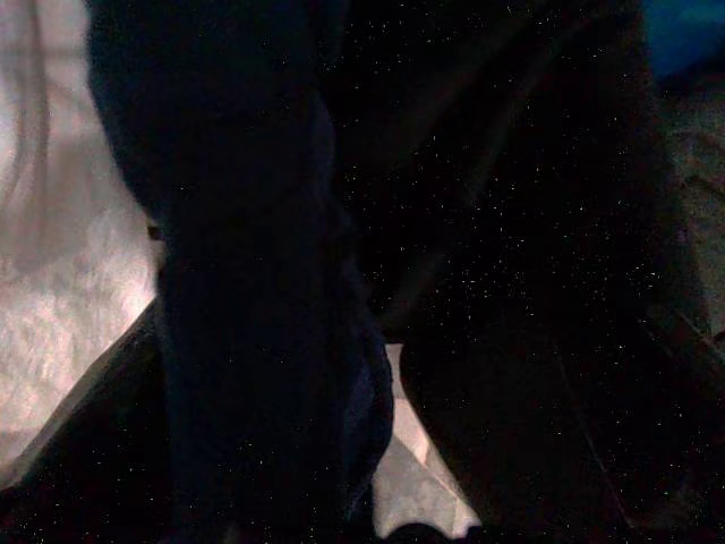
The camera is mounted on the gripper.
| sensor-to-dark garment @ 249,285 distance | 5.9 cm |
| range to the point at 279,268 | 6.0 cm |
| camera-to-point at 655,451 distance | 6.9 cm |
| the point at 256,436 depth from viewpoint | 5.9 cm |
